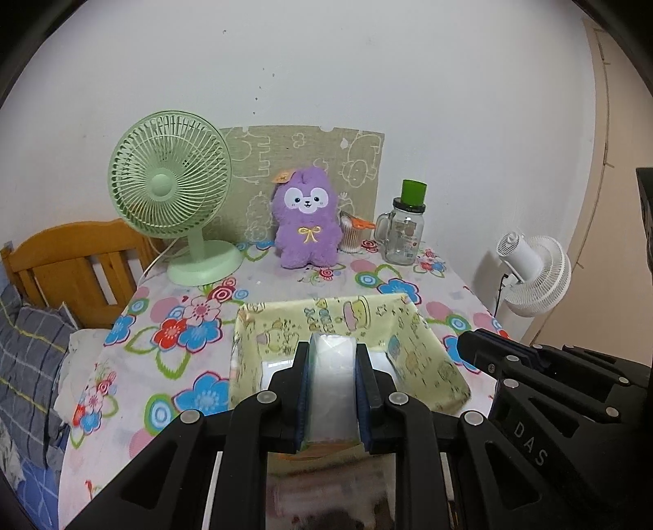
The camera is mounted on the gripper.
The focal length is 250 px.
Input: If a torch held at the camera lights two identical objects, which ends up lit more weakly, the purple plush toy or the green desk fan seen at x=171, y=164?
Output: The purple plush toy.
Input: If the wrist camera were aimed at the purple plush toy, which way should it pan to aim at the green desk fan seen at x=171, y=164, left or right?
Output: Left.
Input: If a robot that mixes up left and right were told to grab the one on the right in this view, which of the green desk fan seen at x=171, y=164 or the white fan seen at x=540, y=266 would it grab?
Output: The green desk fan.
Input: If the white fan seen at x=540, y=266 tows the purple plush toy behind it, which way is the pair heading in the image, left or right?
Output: Right.
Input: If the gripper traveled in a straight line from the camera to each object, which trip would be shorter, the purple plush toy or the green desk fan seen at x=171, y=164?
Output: The green desk fan.
